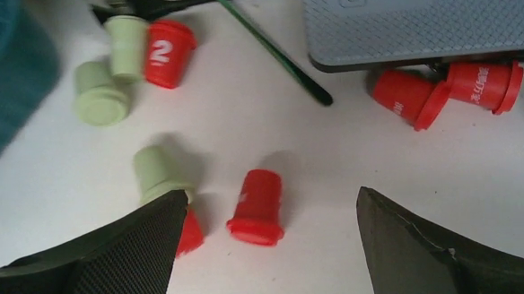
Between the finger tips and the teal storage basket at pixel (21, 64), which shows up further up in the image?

The teal storage basket at pixel (21, 64)

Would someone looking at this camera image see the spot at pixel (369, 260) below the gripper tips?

Yes

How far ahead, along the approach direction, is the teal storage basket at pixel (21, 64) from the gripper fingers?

11.7 centimeters

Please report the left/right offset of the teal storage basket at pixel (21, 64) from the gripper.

Left 16.4 centimeters

